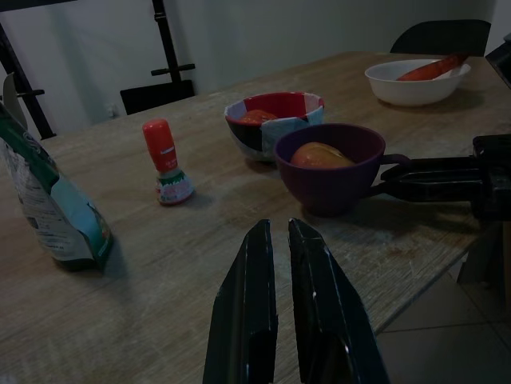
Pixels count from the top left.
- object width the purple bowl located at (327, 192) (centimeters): 9.8
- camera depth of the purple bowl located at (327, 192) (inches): 10.9
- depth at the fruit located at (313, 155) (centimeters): 30.0
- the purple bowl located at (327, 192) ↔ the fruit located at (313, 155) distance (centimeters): 4.2
